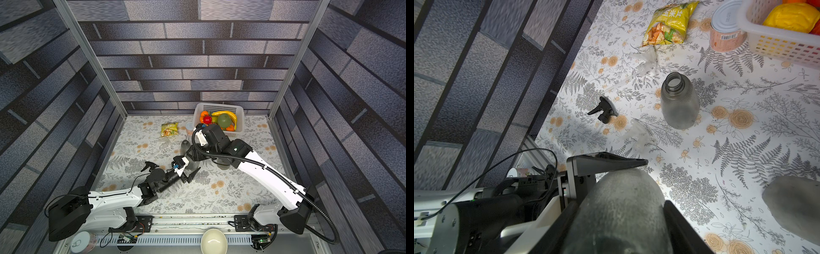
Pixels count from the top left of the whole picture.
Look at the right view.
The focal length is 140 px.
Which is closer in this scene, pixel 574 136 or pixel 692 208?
pixel 692 208

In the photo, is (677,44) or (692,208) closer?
(692,208)

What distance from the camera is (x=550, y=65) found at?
605 millimetres

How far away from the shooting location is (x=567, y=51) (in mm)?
639

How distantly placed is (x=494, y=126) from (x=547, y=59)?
317mm

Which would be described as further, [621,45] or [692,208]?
[621,45]

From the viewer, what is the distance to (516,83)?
0.537 metres

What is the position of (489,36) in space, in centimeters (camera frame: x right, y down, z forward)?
(-40.0, -26.4, 43.7)

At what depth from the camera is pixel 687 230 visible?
0.069m

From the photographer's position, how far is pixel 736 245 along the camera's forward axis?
0.262 meters

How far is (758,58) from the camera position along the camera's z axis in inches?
12.20

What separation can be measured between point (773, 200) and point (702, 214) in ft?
0.382

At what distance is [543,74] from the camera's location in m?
0.600

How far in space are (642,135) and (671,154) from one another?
8.8cm

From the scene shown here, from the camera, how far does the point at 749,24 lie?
0.785ft

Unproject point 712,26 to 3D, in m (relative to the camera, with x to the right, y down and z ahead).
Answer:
(0.207, -0.209, 0.314)

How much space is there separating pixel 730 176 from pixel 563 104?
1.876ft
